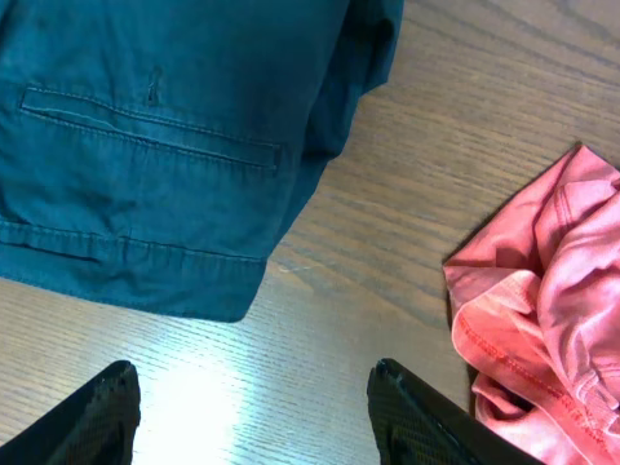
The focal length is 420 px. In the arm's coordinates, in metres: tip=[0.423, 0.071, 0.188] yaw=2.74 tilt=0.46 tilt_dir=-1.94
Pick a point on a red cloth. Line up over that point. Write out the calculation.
Red cloth: at (557, 273)
Where the gripper would land: (255, 293)
Offset right in the image ≈ 0.189 m
Offset up in the image ≈ 0.012 m
Image right, in the arm's axes = (cos(yaw), sin(yaw)) = (cos(2.74), sin(2.74)) = (-0.920, 0.391)
Image up, in the arm's axes = (-sin(yaw), cos(yaw)) = (-0.391, -0.920)
Move = offset right × image right + offset up × image up = 0.189 × (-0.920, 0.391) + 0.012 × (-0.391, -0.920) = (-0.179, 0.063) m
New position = tip + move = (0.423, 0.071) + (-0.179, 0.063) = (0.244, 0.134) m
Length of the move = √((-0.179)² + 0.063²) = 0.190 m
Lined up already (within 0.02 m)? 0.190 ≥ 0.02, so no
